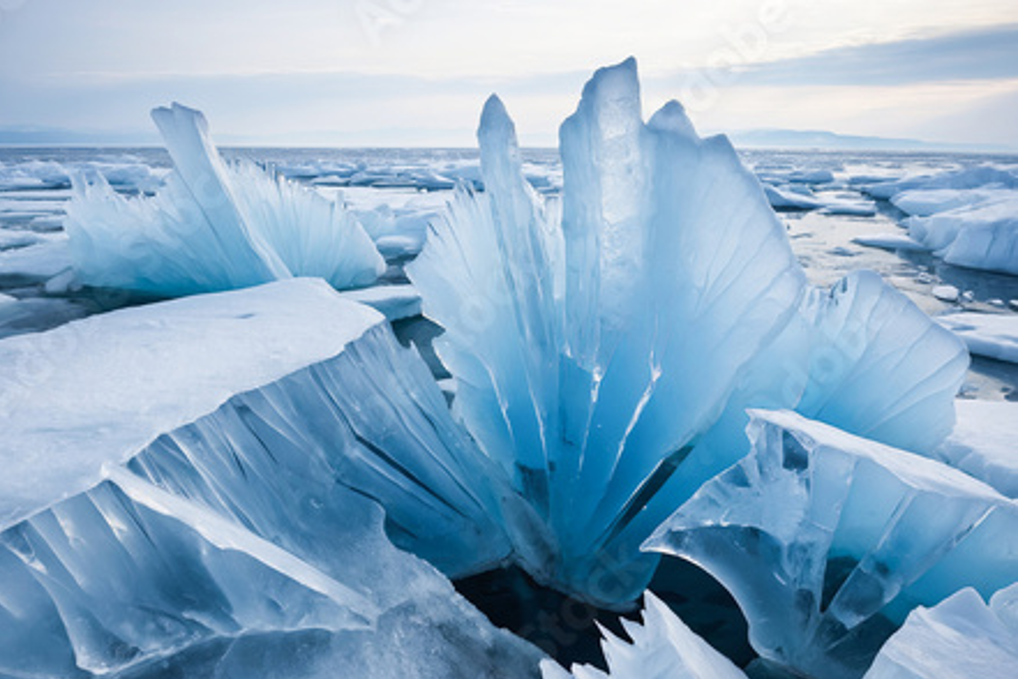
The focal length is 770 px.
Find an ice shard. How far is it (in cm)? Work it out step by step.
Location: (652, 329)
Endpoints: (421, 255), (947, 426)
Span in the image = sqrt((947 - 421)^2 + (426 - 255)^2) = 553 px
Actual span: about 140.0 cm
Depth = focal length * actual span / span in the image = 770 * 140.0 / 553 = 194.9 cm
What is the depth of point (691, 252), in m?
1.816
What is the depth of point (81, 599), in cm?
136.0
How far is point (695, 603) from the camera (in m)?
1.990
